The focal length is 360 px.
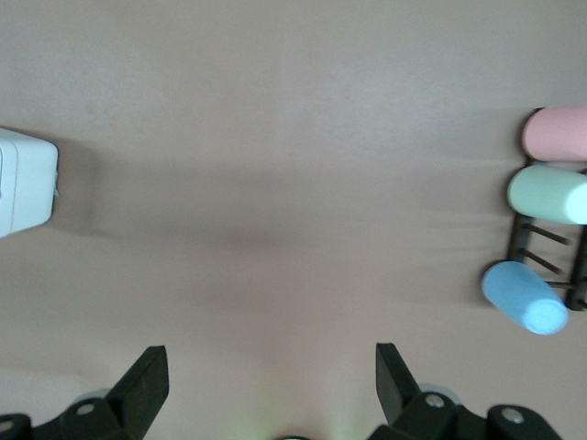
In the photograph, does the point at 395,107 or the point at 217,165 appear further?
the point at 217,165

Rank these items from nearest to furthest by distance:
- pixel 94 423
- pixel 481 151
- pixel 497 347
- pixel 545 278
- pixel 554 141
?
1. pixel 94 423
2. pixel 554 141
3. pixel 481 151
4. pixel 545 278
5. pixel 497 347

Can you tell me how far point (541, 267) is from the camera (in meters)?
0.569

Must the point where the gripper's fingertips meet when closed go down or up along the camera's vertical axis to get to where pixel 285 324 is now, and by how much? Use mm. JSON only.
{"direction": "down", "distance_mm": 123}

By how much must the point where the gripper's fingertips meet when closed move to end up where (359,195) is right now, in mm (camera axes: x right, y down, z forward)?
(113, -101, 401)

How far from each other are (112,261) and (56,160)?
0.626 ft

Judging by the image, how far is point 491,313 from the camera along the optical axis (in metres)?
0.596

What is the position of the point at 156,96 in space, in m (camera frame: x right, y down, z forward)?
(-0.217, -0.194, 0.550)

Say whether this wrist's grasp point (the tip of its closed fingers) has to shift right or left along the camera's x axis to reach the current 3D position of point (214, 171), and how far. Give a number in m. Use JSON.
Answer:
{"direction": "left", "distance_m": 0.121}

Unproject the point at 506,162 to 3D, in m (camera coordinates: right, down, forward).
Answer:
(0.319, -0.089, 0.533)

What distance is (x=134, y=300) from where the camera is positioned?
2.113 feet

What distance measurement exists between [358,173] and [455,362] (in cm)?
38.0

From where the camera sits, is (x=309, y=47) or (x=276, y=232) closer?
(x=309, y=47)

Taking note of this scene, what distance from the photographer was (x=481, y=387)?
63.2 centimetres

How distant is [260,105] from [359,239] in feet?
0.865

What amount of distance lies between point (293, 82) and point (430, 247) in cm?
34.0

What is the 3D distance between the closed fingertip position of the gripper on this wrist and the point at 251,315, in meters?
0.488

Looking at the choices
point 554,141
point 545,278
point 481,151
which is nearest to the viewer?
point 554,141

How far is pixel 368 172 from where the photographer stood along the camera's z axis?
555mm

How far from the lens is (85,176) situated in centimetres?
59.1

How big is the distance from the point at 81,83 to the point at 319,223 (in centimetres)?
43.7

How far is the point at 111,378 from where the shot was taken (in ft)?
2.266

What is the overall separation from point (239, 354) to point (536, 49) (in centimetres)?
67.6

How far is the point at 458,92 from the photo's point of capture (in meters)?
0.513

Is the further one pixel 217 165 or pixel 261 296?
pixel 261 296

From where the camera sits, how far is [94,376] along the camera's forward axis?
0.693m

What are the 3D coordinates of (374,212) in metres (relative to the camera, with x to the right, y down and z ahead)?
(0.127, -0.015, 0.571)
